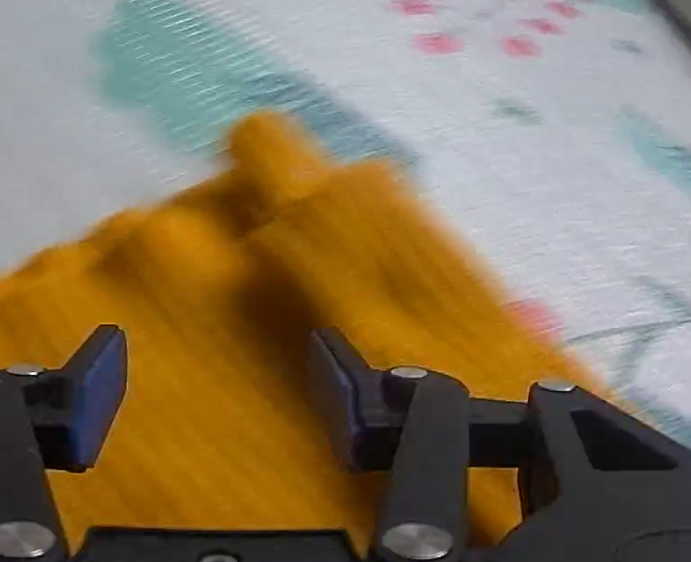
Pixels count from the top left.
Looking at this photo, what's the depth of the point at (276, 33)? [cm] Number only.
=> 35.5
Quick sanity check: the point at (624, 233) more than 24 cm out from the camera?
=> yes
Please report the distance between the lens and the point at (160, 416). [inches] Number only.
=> 7.3
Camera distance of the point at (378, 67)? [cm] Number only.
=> 35.5
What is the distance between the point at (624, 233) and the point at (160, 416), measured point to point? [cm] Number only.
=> 24.0
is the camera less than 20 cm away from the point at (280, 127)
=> no
